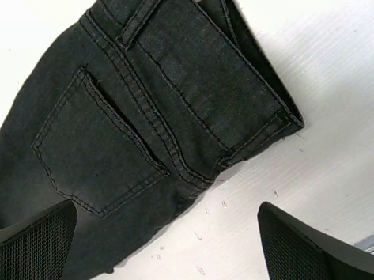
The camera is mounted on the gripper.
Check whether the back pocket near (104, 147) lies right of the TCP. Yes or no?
no
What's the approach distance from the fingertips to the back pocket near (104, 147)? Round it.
5 in
